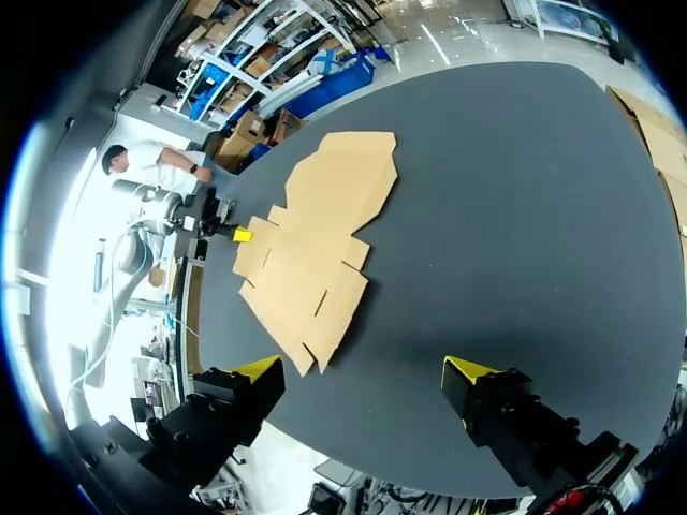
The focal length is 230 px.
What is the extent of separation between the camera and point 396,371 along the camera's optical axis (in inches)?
9.70

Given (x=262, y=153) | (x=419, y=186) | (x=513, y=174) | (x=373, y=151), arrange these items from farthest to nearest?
1. (x=262, y=153)
2. (x=373, y=151)
3. (x=419, y=186)
4. (x=513, y=174)

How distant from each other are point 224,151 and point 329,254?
6.680ft

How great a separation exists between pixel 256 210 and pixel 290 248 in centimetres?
21.9

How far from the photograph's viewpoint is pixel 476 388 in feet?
0.233

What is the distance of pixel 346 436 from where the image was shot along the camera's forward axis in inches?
10.31

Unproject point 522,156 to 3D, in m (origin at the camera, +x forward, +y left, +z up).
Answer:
(0.201, -0.204, 0.150)

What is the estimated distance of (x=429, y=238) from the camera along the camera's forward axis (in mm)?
257

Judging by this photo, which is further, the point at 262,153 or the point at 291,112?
the point at 291,112

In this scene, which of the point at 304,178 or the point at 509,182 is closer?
the point at 509,182

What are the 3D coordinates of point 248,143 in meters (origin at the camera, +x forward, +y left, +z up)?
(1.554, 0.978, 1.153)

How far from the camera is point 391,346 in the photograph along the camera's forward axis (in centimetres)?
25.7

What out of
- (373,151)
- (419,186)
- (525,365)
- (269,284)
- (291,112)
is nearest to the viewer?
(525,365)

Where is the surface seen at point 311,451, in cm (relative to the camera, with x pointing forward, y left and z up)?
(118.8, 33.6, -121.9)

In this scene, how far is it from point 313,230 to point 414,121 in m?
0.253

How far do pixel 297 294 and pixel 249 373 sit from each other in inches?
11.19

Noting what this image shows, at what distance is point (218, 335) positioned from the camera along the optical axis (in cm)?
52.9

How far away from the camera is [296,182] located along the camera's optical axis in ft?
1.425

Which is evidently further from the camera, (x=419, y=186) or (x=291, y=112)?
(x=291, y=112)

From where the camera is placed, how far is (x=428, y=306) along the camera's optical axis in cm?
24.3

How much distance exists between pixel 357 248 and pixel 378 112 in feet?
0.930

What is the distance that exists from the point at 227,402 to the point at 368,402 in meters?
0.237

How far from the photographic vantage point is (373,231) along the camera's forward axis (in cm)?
30.4
